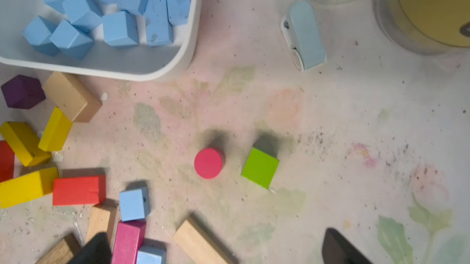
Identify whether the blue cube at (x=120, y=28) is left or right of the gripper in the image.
The blue cube at (x=120, y=28)? left.
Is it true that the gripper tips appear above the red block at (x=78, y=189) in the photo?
No.
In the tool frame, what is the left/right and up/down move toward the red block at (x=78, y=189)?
Shift 157mm to the left and 131mm down.
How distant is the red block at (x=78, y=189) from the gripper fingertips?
My estimate: 255mm.
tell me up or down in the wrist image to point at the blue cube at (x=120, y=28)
Direction: up.
